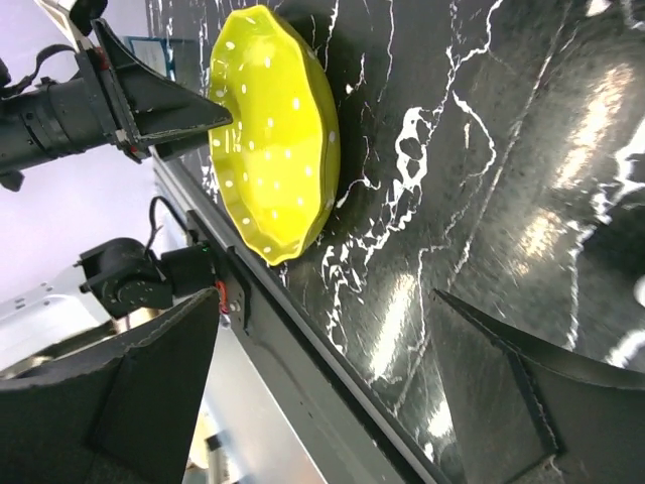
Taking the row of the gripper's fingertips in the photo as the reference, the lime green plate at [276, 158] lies above it.
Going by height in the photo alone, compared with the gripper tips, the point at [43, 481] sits lower.
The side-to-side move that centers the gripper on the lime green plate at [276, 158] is 38 millimeters left.
